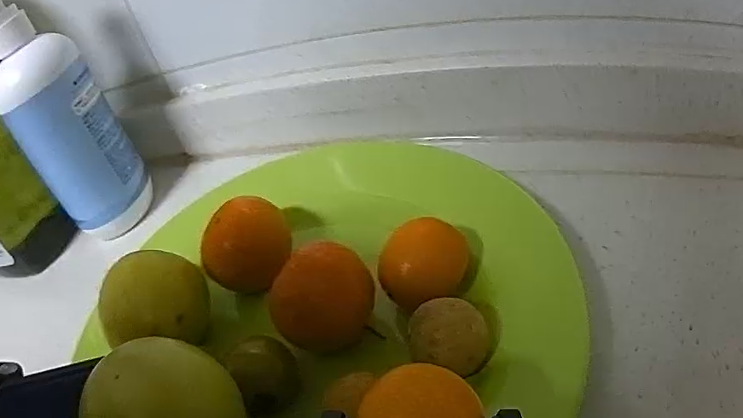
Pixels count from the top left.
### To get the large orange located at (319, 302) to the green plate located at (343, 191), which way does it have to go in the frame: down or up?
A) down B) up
B) up

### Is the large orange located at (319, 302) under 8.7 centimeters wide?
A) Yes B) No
A) Yes

